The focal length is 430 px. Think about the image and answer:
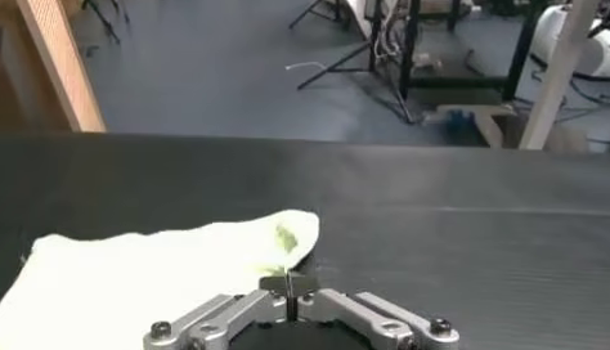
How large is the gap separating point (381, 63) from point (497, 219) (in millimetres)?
2235

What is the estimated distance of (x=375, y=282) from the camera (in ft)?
0.74

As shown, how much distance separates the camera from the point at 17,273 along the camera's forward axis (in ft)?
0.75

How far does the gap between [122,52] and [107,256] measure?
289.9cm

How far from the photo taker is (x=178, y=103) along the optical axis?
2.15 meters

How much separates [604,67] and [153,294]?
2.53 metres

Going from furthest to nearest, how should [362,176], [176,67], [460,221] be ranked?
[176,67]
[362,176]
[460,221]

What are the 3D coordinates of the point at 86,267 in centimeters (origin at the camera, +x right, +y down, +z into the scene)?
(-13.4, 5.7, 24.7)

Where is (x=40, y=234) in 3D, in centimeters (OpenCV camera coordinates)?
(-16.7, 3.8, 25.2)

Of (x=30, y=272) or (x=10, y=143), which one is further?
(x=10, y=143)

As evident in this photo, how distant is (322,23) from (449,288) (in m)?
3.11

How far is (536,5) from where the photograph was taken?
6.064 ft

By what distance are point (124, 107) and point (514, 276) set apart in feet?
7.22

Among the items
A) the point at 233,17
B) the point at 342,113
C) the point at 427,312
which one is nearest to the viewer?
the point at 427,312

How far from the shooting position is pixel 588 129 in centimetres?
186.7

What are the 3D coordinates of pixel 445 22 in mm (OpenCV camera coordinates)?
(968, -1055, 3038)

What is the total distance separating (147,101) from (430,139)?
1.43m

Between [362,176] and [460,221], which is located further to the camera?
[362,176]

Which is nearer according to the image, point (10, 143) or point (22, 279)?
point (22, 279)

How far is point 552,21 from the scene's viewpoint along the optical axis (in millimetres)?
2279

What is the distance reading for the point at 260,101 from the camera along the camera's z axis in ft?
7.05

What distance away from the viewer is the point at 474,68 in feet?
7.89

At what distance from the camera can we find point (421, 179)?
0.968 ft
